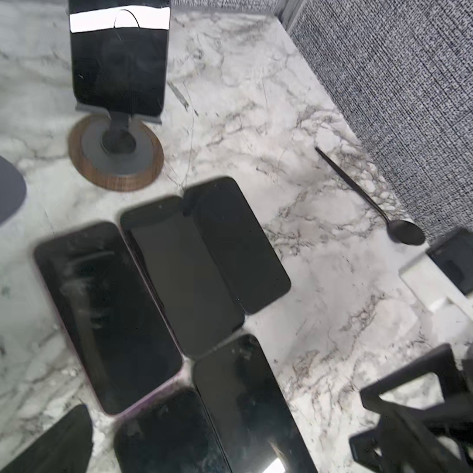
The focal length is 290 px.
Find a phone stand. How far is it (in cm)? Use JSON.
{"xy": [115, 150], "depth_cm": 30.0}
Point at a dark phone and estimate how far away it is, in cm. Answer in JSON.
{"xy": [124, 344], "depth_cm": 24.1}
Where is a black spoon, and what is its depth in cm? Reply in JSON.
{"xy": [403, 231], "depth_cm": 44.0}
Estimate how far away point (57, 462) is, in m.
0.08
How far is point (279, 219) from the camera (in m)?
0.37
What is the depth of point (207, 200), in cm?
32.5
